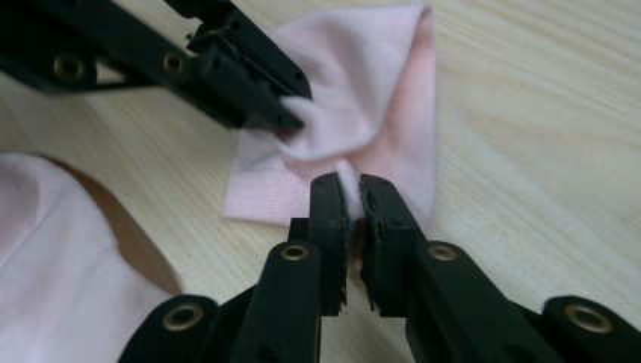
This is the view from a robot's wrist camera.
<question>Say the depth of point (123, 239). Measure in centimetres. Number only.</question>
<answer>12.7</answer>
<question>Say the depth of point (368, 124). Measure in centimetres. Number only.</question>
<answer>10.2</answer>
<question>Say the depth of point (86, 322). Measure in centimetres. Number only.</question>
<answer>10.7</answer>
